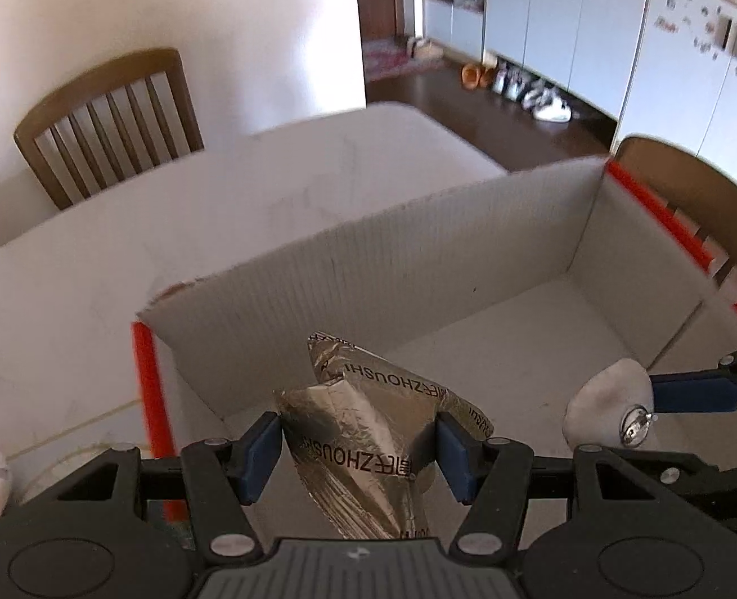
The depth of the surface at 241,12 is 34 inches.
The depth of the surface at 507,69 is 82 inches.
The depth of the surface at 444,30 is 92 inches.
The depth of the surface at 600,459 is 3 inches.
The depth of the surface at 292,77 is 43 inches.
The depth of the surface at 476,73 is 85 inches.
